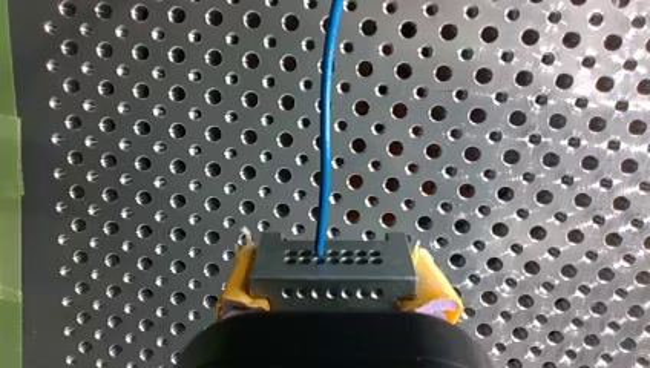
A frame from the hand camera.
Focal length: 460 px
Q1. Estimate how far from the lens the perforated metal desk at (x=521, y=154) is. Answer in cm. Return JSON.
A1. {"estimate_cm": 24.4}

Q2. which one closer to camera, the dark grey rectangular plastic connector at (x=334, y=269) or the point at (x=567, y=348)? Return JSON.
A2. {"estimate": "dark grey rectangular plastic connector at (x=334, y=269)"}

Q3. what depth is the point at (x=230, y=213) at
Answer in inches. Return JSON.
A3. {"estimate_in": 10.4}

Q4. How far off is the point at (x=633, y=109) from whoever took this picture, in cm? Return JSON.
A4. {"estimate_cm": 23.4}

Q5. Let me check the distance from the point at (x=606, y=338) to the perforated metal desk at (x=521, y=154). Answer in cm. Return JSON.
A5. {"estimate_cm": 11.8}

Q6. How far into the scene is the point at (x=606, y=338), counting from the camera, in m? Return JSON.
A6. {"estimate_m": 0.262}

